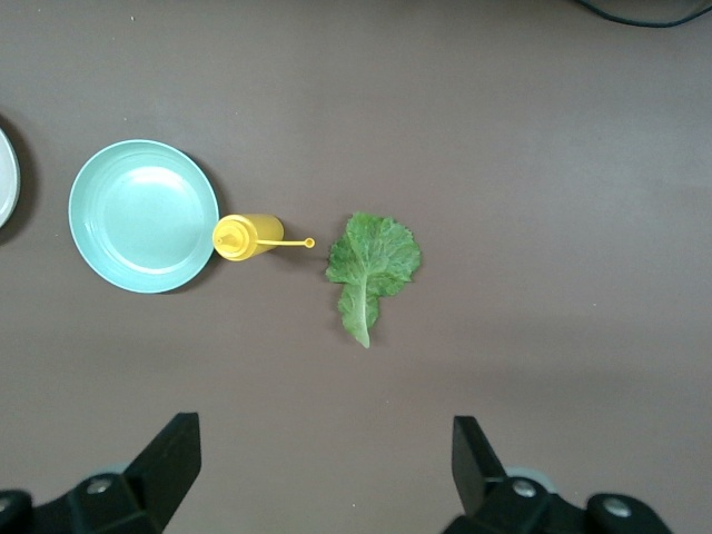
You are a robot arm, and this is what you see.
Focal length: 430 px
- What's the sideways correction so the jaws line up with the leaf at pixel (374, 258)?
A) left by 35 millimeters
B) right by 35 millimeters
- B
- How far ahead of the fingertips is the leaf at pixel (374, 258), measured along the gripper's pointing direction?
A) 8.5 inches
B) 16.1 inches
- B
